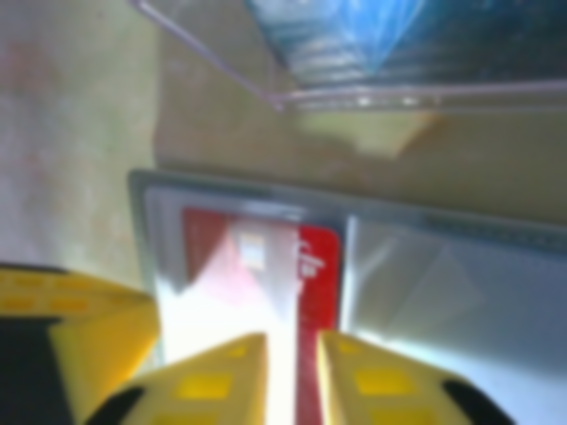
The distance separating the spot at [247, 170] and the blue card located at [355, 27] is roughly 0.055m.
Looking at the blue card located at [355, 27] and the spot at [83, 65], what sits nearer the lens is the blue card located at [355, 27].
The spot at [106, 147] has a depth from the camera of 0.137m.
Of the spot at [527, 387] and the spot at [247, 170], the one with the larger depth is the spot at [247, 170].
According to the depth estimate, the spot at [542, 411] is 0.075m from the camera.
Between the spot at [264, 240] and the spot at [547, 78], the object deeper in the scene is the spot at [264, 240].
